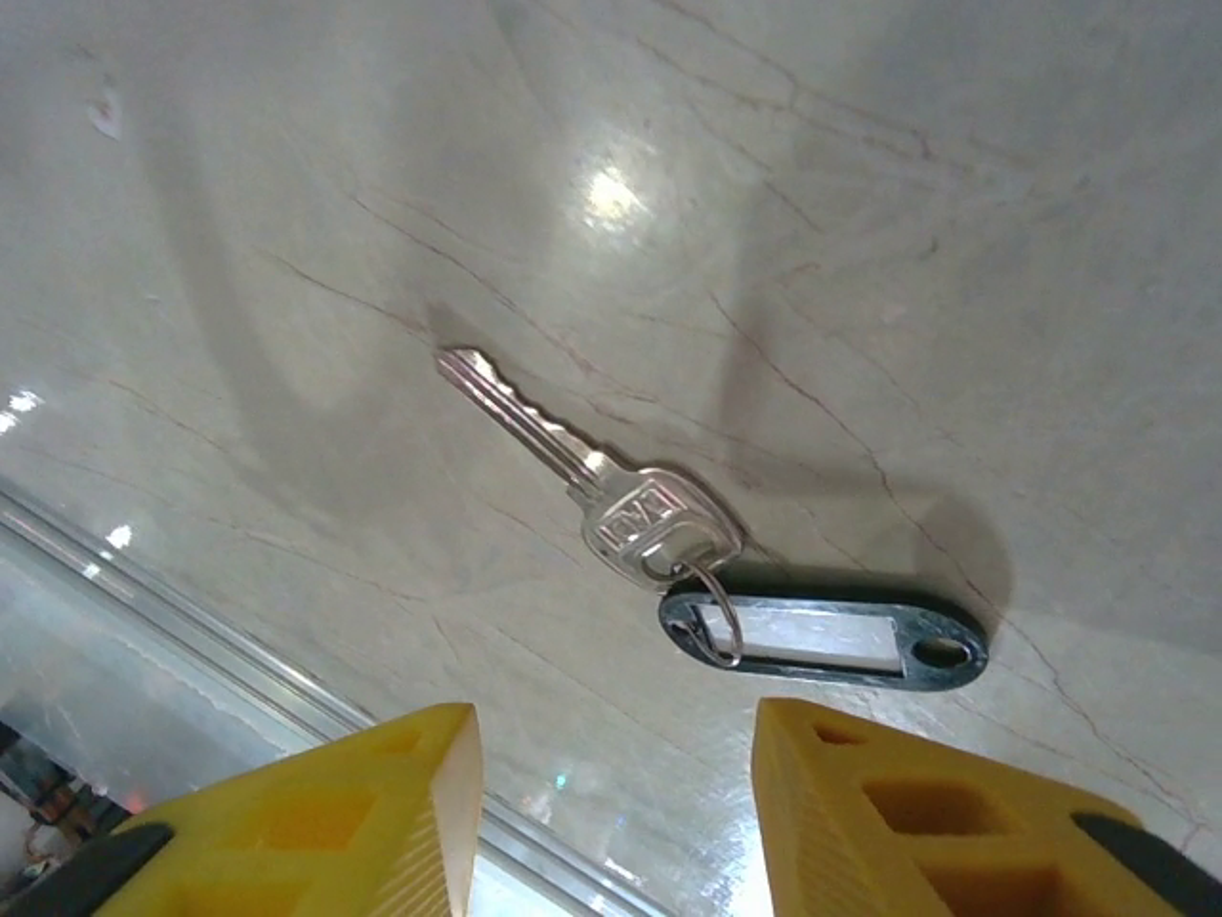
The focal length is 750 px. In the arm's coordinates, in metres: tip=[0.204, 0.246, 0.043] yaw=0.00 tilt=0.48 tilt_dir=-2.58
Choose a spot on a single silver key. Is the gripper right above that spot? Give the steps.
Single silver key: at (575, 453)
Spot straight below the gripper: (700, 555)
Gap right in the picture ~ -0.021 m
Gap up in the picture ~ 0.014 m
Picture right, in the arm's axes = (cos(yaw), sin(yaw)) = (cos(0.00), sin(0.00)) = (1.000, 0.000)
Picture up, in the arm's axes = (-sin(yaw), cos(yaw)) = (0.000, 1.000)
Move = gap right * picture right + gap up * picture up = -0.021 * (1.000, 0.000) + 0.014 * (0.000, 1.000) = (-0.021, 0.014) m
Goal = tip + move = (0.204, 0.246) + (-0.021, 0.014) = (0.183, 0.260) m
Distance to move = sqrt((-0.021)**2 + 0.014**2) = 0.025 m
Lined up (within 0.02 m)? 0.025 >= 0.02, so no
